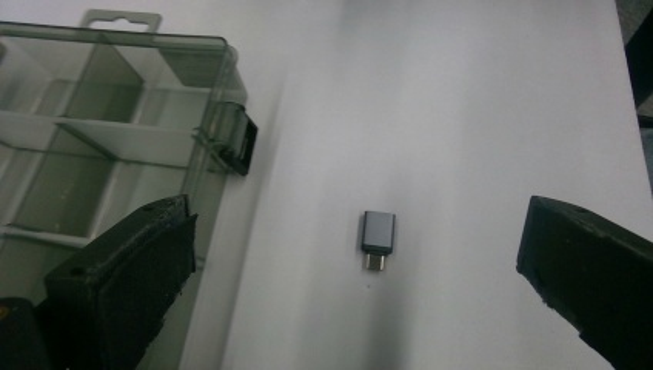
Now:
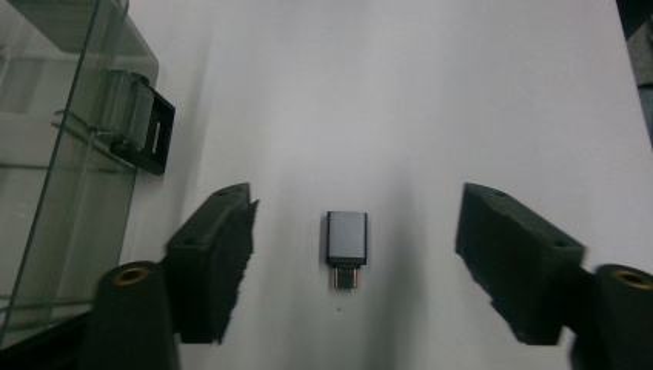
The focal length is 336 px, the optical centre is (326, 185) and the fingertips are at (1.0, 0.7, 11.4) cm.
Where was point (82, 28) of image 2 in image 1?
[201, 71]
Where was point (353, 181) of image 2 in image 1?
[386, 189]
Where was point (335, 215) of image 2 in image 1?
[370, 214]
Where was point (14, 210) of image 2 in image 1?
[146, 196]
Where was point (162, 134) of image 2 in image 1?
[248, 146]
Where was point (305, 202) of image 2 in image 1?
[347, 203]
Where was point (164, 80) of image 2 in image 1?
[250, 107]
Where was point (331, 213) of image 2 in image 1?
[368, 212]
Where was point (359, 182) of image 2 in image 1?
[391, 191]
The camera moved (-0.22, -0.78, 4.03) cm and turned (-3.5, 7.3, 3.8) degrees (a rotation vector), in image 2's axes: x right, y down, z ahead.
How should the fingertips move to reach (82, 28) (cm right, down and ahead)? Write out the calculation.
Same point in image 1: (201, 71)
Lens distortion: small
Corrected for the turn = (201, 71) rotated by (3.5, -7.3, -3.8) degrees = (137, 51)
Shift in x = 137 - 82 = 55 px
Pixels from centre = 137 - 326 = -189 px
Depth = (focal length * move right - pixels from centre * move ahead) / shift = (336 * (-0.22) - (-189) * 4.03) / 55 = (-73.92 - (-761.67)) / 55 = 687.75 / 55 = 12.5 cm
Right of the camera = (x - centre x) * depth / focal length = (82 - 326) * 12.5 / 336 = -9.1 cm
Down from the camera = (y - centre y) * depth / focal length = (28 - 185) * 12.5 / 336 = -5.8 cm
Offset = (right, down, depth) - fingertips = (-9.1, -5.8, 12.5) - (1.0, 0.7, 11.4) = (-10.1, -6.5, 1.1) cm
Is that point where the fingertips would close? no
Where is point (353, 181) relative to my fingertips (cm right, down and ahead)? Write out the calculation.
Same point in image 1: (386, 189)
Lens distortion: small
Corrected for the turn = (386, 189) rotated by (3.5, -7.3, -3.8) degrees = (342, 166)
Shift in y = 166 - 181 = -15 px
Pixels from centre = 166 - 185 = -19 px
Depth = (focal length * move down - pixels from centre * move ahead) / shift = (336 * (-0.78) - (-19) * 4.03) / (-15) = (-262.08 - (-76.57)) / (-15) = -185.51 / (-15) = 12.4 cm
Right of the camera = (x - centre x) * depth / focal length = (353 - 326) * 12.4 / 336 = 1.0 cm
Down from the camera = (y - centre y) * depth / focal length = (181 - 185) * 12.4 / 336 = -0.1 cm
Offset = (right, down, depth) - fingertips = (1.0, -0.1, 12.4) - (1.0, 0.7, 11.4) = (0.0, -0.8, 1.0) cm
Is that point where the fingertips would close? maybe
